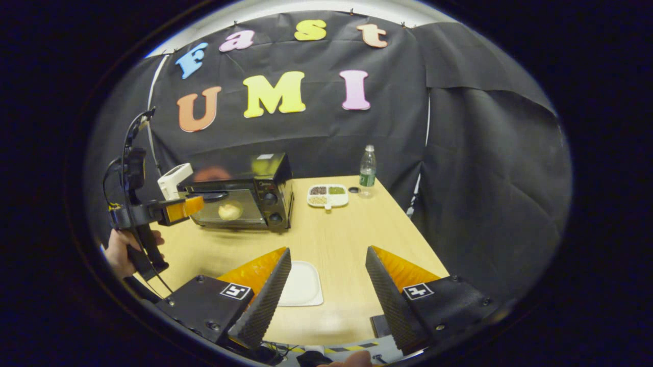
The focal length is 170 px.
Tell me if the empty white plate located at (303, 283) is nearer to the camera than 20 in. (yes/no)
yes
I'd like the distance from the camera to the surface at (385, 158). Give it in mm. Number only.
944
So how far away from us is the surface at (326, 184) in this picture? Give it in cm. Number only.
73.3
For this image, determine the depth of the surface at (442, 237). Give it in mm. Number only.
748
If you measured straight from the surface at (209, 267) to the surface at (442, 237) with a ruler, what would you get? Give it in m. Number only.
1.101
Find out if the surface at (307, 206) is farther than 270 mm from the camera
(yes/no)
yes
